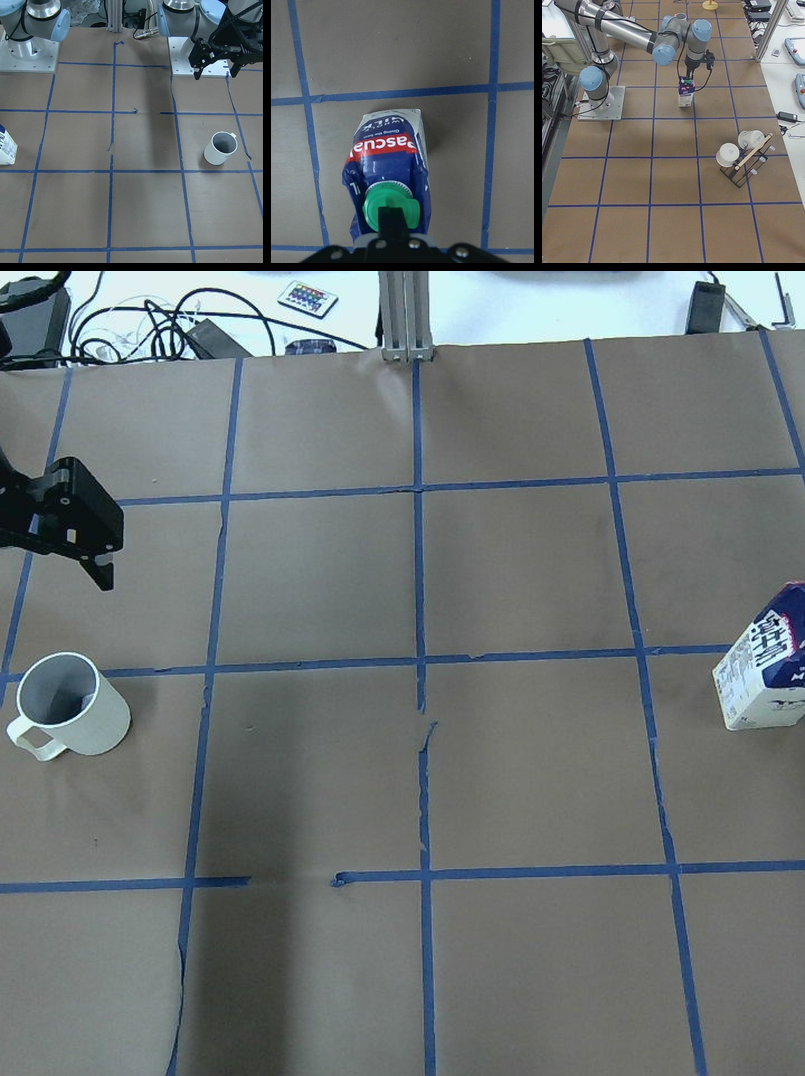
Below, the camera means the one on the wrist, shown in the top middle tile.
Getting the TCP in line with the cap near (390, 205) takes 0.1 cm left and 1.5 cm up.
